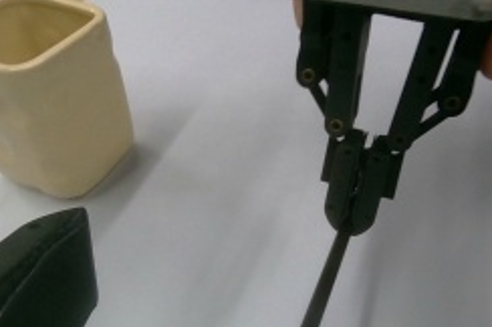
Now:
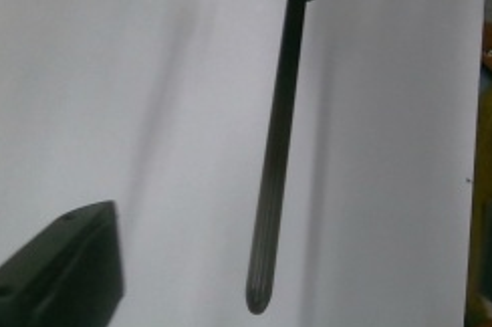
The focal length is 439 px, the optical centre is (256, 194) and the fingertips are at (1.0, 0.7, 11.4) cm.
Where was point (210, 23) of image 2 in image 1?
[285, 240]
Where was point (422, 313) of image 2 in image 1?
out of view
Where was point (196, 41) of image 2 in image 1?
[273, 252]
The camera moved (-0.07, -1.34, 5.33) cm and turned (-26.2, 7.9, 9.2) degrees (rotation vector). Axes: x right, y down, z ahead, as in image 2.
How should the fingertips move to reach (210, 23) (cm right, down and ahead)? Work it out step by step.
Match in image 1: (285, 240)
Lens distortion: small
With the camera's turn undone = (285, 240) rotated by (26.2, -7.9, -9.2) degrees = (214, 32)
Parallax in y = 32 - 23 = 9 px, too small to triangulate
Estimated depth: about 22.4 cm
Right of the camera = (x - centre x) * depth / focal length = (210 - 256) * 22.4 / 439 = -2.3 cm
Down from the camera = (y - centre y) * depth / focal length = (23 - 194) * 22.4 / 439 = -8.7 cm
From the fingertips = (right, down, depth) - fingertips = (-2.3, -8.7, 22.4) - (1.0, 0.7, 11.4) = (-3.3, -9.4, 11.0) cm
Between the fingers? no
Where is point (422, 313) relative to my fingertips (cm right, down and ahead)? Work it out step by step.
Match in image 1: out of view, so can't triangulate
Estimated depth: about 18.8 cm
Right of the camera = (x - centre x) * depth / focal length = (422 - 256) * 18.8 / 439 = 7.1 cm
Down from the camera = (y - centre y) * depth / focal length = (313 - 194) * 18.8 / 439 = 5.1 cm
From the fingertips = (right, down, depth) - fingertips = (7.1, 5.1, 18.8) - (1.0, 0.7, 11.4) = (6.1, 4.4, 7.4) cm
Between the fingers? no
